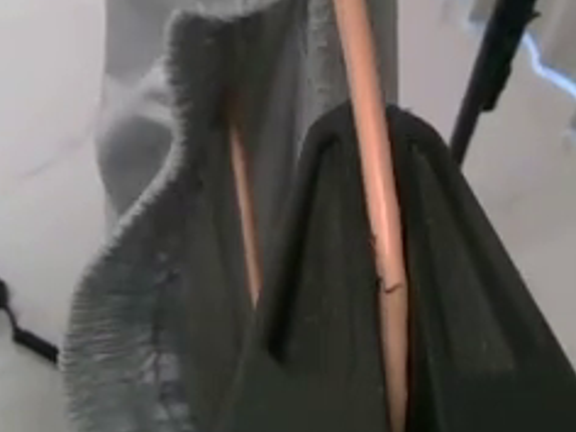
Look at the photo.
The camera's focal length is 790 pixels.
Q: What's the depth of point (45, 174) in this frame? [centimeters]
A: 135.0 centimeters
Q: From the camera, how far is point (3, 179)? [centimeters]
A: 133.1 centimeters
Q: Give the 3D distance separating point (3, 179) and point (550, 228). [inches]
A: 37.7 inches
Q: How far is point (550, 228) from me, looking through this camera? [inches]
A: 55.7 inches
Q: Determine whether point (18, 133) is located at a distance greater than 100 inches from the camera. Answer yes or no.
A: No
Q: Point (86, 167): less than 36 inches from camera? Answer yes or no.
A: No
